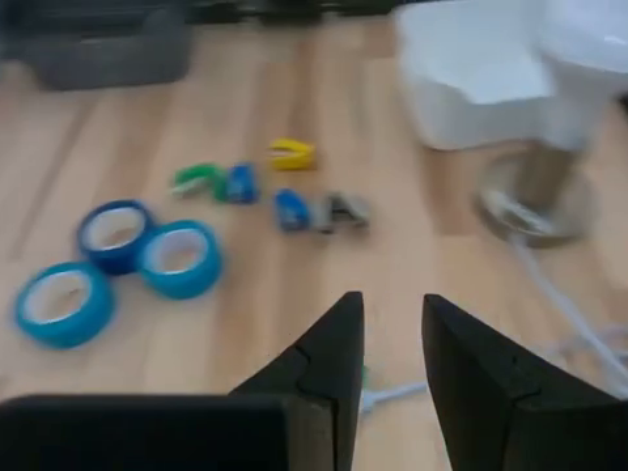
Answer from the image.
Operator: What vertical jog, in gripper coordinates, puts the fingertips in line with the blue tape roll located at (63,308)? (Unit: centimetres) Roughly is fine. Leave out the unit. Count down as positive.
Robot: 10
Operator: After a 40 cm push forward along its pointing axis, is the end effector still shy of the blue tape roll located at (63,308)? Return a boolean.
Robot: False
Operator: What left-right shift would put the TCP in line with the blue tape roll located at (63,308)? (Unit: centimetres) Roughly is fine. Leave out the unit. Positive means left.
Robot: 22
